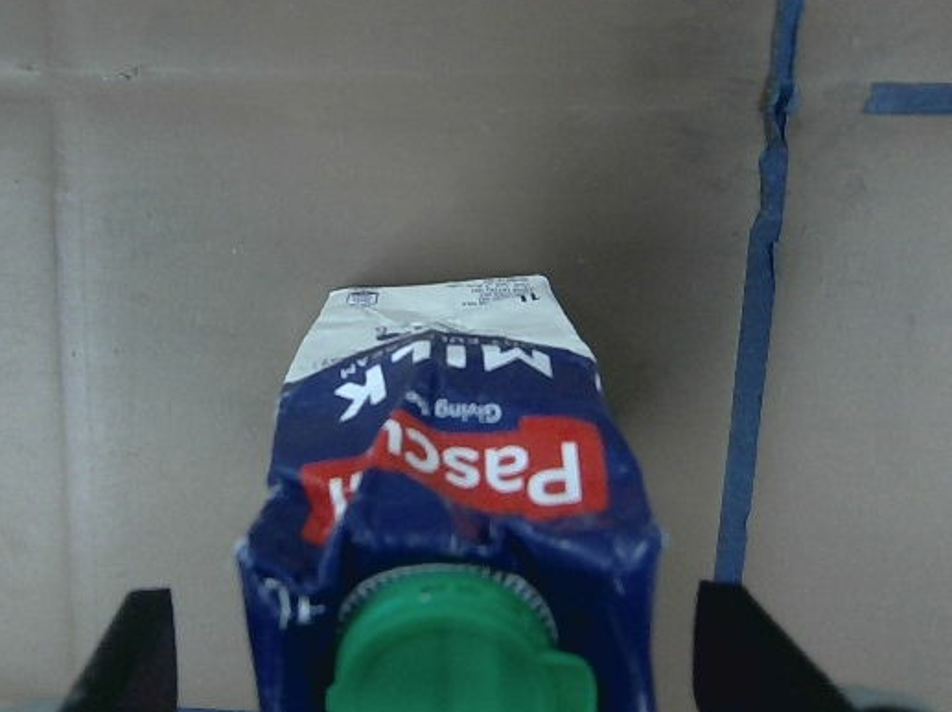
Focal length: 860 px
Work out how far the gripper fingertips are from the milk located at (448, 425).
4cm away.
